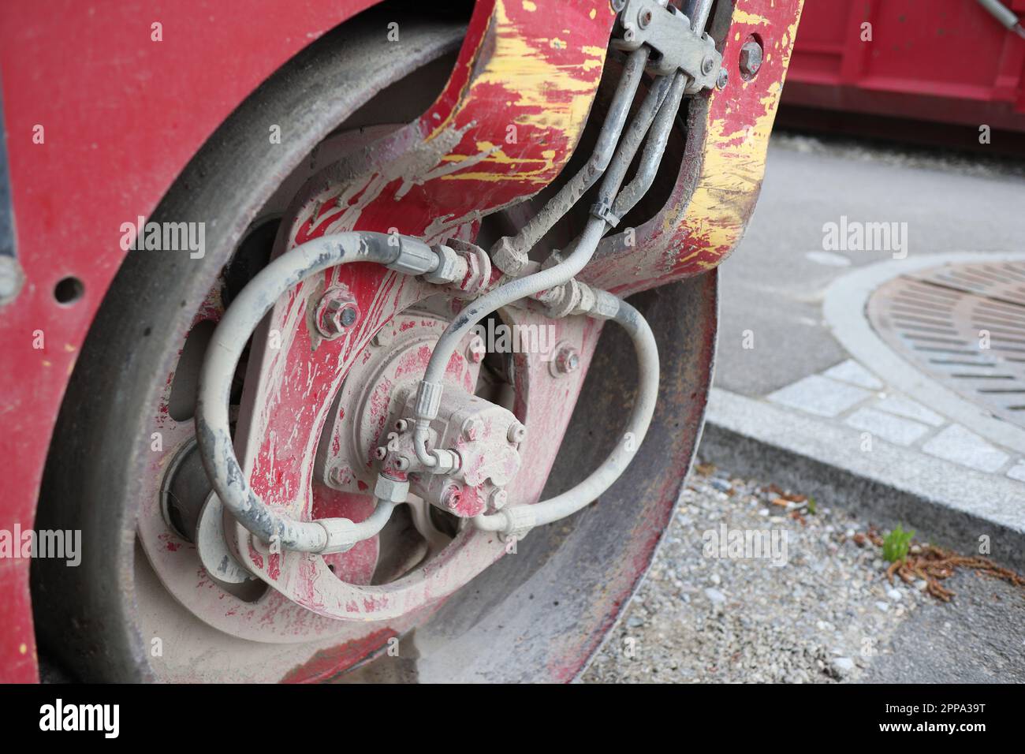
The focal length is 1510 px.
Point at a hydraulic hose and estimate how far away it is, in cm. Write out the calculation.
Position in the image: (552, 272)
Opposite edges: (413, 447), (662, 78)
Size in the image = √((662 − 413)² + (447 − 78)²) = 445 px
Physical size ≈ 45.0 cm
Depth = focal length × physical size / size in the image = 1510 × 45.0 / 445 = 152.7 cm
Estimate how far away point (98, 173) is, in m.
1.168
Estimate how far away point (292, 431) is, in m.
1.499
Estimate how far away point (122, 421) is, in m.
1.282
